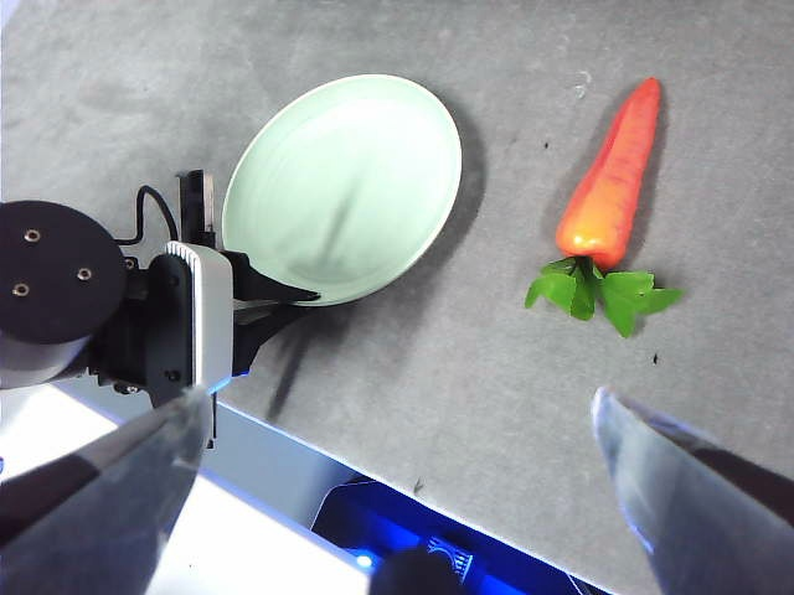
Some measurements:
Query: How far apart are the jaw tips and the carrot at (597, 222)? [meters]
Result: Roughly 0.233 m.
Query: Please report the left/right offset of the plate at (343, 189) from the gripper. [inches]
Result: Just about 2.0 in left.
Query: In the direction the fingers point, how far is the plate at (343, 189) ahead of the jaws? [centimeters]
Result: Approximately 33.5 cm.
